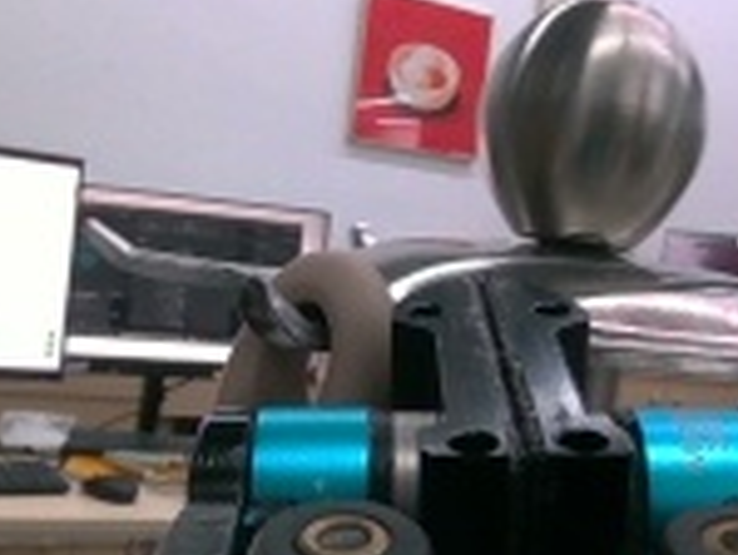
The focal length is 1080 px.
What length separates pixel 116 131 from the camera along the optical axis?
2.935 meters

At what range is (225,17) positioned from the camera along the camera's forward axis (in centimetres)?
305.2

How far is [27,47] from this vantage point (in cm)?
281.7

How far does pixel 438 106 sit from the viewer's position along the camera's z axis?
3.443 m

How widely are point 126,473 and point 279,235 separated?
1.803ft

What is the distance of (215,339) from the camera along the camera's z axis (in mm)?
1958

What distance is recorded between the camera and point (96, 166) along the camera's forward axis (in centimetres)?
291.8

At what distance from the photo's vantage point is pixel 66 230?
5.709 feet

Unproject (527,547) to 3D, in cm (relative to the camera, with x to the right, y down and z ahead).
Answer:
(1.3, 2.2, 8.6)

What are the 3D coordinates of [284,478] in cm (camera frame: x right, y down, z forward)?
(-0.7, 1.6, 8.7)

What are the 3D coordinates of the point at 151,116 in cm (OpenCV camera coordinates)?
(-59.6, -43.7, 297.4)

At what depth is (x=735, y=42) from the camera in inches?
151.92

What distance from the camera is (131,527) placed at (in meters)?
1.482
